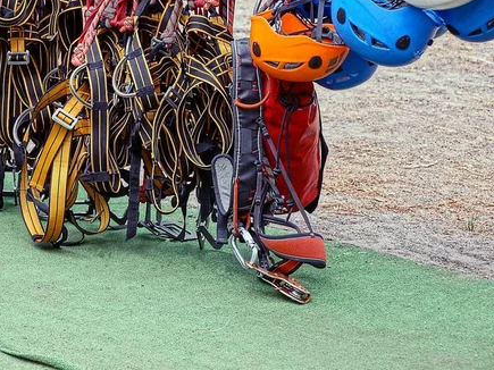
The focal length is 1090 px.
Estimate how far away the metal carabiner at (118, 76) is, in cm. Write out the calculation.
Endpoints: (122, 57), (132, 98)
Physical size ≈ 15.0 cm
Size in pixels = √((132 − 122)² + (98 − 57)²) = 42 px
Distance = focal length × physical size / size in pixels = 1090 × 15.0 / 42 = 389.3 cm
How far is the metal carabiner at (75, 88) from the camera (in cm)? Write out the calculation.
Endpoints: (84, 62), (90, 109)
Physical size ≈ 17.0 cm
Size in pixels = √((90 − 84)² + (109 − 62)²) = 47 px
Distance = focal length × physical size / size in pixels = 1090 × 17.0 / 47 = 394.3 cm
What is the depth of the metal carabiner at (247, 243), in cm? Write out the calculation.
Endpoints: (233, 235), (254, 268)
Physical size ≈ 13.3 cm
Size in pixels = √((254 − 233)² + (268 − 235)²) = 39 px
Distance = focal length × physical size / size in pixels = 1090 × 13.3 / 39 = 371.7 cm
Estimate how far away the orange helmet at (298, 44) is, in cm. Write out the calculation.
Endpoints: (250, 16), (337, 68)
Physical size ≈ 30.7 cm
Size in pixels = √((337 − 250)² + (68 − 16)²) = 101 px
Distance = focal length × physical size / size in pixels = 1090 × 30.7 / 101 = 331.3 cm
